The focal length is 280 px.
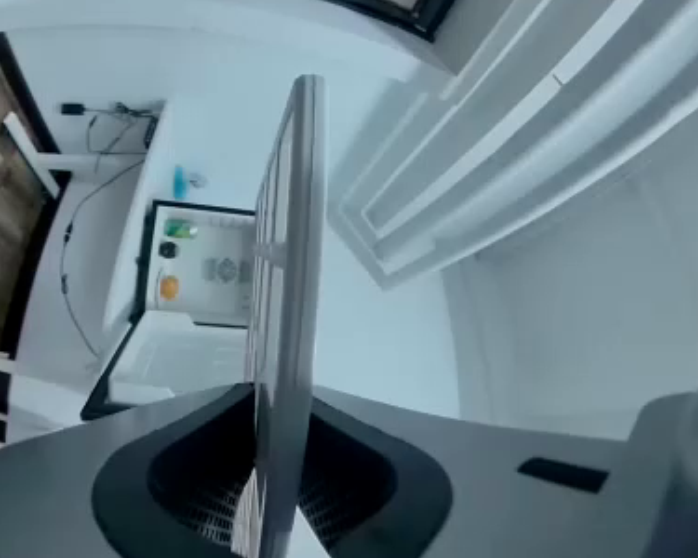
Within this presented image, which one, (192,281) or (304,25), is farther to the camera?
(192,281)

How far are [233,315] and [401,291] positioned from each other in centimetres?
105.6

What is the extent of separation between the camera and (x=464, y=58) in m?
0.86

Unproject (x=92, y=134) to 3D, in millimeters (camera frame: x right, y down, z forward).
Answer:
(-1072, -620, 771)

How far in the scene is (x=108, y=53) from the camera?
521 millimetres

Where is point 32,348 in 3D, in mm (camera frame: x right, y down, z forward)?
(-1331, 373, 724)

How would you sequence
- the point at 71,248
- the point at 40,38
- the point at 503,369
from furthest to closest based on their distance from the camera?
the point at 503,369, the point at 71,248, the point at 40,38

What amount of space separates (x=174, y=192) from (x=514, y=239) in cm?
228.6

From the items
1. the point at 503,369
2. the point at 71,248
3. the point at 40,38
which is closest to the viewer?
the point at 40,38

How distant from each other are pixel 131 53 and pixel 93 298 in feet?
3.40

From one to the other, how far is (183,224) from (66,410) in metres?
0.99

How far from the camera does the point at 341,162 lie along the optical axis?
1.36 meters

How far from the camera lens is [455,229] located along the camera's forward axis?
1.42m

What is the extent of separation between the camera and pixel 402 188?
5.089ft

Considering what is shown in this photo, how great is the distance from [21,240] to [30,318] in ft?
1.29

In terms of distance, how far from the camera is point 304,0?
68.5 centimetres

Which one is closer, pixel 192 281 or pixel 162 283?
pixel 162 283

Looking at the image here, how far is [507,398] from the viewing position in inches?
79.11

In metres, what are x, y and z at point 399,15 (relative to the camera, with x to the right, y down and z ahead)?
(0.269, -1.001, 0.856)

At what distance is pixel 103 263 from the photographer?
3.146 ft

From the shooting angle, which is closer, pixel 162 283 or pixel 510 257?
pixel 162 283

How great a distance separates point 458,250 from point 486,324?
1127 millimetres

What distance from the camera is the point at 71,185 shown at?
3.127 feet
